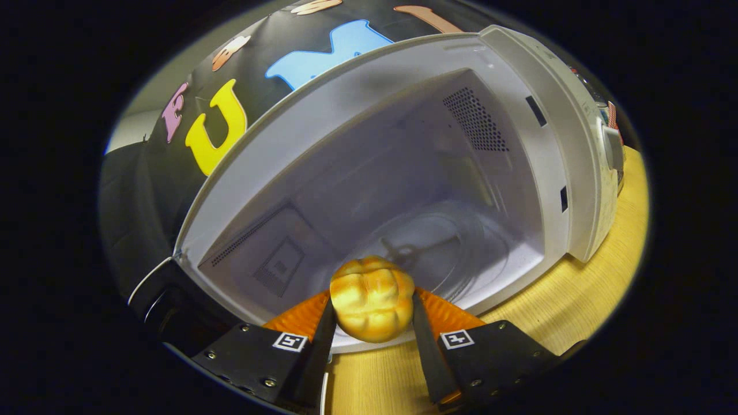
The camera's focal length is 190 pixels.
(1) From this vantage point, how far off is the bread roll @ (372, 298)? (Unit: m)
Solution: 0.106 m
(2) Please tell me the depth of the point at (255, 150) as seen from the camera. (Unit: m)
Solution: 0.084 m
(3) I'd like to know the distance between the point at (255, 150) and the point at (488, 284). (Unit: m)
Solution: 0.206 m
